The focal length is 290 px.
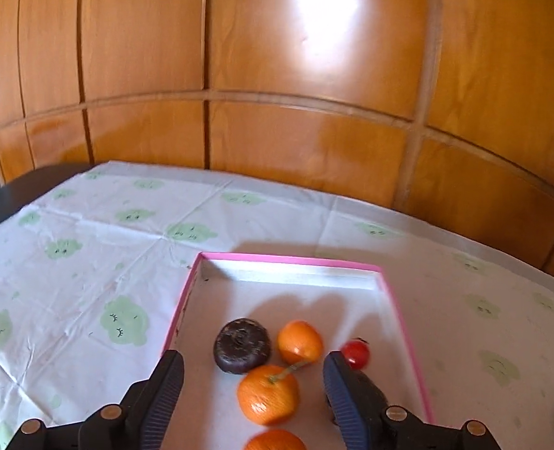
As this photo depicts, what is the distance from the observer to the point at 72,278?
0.873 feet

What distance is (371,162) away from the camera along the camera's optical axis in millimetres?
482

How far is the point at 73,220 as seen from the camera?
0.377m

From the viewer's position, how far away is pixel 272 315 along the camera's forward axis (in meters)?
0.247

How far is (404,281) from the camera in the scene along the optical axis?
31.7 cm

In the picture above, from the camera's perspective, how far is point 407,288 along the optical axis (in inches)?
12.04

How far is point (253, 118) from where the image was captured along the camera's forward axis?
1.665 ft

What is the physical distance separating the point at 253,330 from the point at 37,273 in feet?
0.955

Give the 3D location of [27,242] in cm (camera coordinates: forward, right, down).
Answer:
(32.4, -38.3, 0.6)

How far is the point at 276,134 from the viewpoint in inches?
20.08

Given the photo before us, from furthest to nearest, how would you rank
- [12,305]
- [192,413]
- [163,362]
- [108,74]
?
[108,74], [12,305], [192,413], [163,362]

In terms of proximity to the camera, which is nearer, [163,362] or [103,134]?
[163,362]

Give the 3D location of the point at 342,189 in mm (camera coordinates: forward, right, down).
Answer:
(522, 120, -68)

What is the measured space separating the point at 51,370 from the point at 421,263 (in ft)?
1.440

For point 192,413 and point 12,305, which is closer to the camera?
point 192,413

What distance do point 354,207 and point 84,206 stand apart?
45.9 cm

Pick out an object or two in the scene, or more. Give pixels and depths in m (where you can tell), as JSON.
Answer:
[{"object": "dark round fruit", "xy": [242, 344], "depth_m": 0.191}, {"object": "stem", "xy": [291, 369]}, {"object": "smaller orange", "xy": [300, 343], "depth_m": 0.191}]

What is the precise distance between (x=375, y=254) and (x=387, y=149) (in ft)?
0.688
